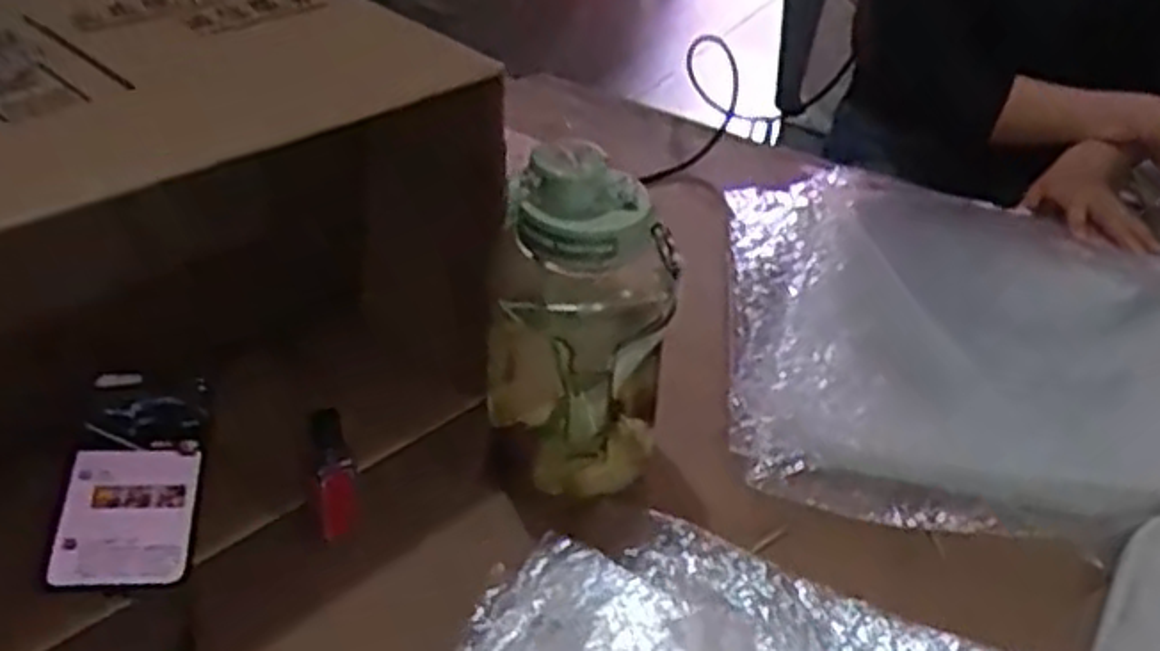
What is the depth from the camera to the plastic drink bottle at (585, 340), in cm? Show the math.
Opposite edges: (603, 151), (542, 492)
Actual span across the line of sight ~ 20.5 cm
Span in pixels = sqrt((603 - 542)**2 + (492 - 151)**2) = 346 px
Focal length ~ 1070 px
Depth = focal length * actual span / span in pixels = 1070 * 20.5 / 346 = 63.4 cm
